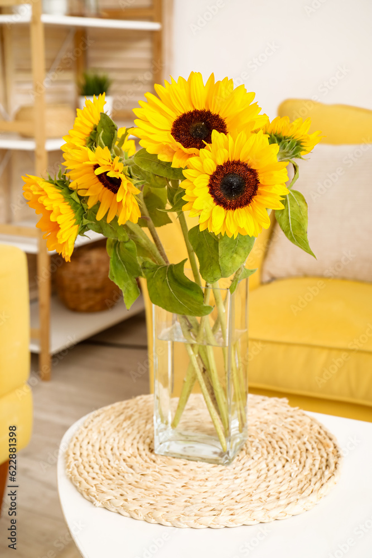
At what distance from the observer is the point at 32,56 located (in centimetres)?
177

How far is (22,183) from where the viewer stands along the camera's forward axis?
236 cm

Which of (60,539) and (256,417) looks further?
(60,539)

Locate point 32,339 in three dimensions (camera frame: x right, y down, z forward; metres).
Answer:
(-0.54, 0.21, 2.02)

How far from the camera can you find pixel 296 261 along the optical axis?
160 centimetres

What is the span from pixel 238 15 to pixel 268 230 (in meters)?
1.08

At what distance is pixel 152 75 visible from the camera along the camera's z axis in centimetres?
249

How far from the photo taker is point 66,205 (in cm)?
60

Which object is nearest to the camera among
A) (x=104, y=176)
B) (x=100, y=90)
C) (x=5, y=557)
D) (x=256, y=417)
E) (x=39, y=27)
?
(x=104, y=176)

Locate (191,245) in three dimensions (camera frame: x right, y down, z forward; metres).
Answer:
(0.01, -0.04, 0.64)

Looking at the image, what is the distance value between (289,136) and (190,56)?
76.9 inches

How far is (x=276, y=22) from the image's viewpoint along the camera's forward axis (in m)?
2.23

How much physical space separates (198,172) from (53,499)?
1.08m

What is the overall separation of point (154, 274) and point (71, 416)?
47.5 inches

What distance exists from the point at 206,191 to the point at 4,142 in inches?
61.2

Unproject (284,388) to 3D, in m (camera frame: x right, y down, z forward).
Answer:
(0.23, 0.25, 1.34)

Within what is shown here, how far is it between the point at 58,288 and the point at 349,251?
1.24m

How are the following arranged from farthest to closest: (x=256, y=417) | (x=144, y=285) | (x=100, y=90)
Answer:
(x=100, y=90)
(x=144, y=285)
(x=256, y=417)

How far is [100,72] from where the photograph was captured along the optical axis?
258 centimetres

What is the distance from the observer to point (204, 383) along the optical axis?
735mm

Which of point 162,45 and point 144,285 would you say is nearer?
point 144,285

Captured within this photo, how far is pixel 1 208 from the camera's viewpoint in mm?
2326

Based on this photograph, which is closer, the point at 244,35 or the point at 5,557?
the point at 5,557
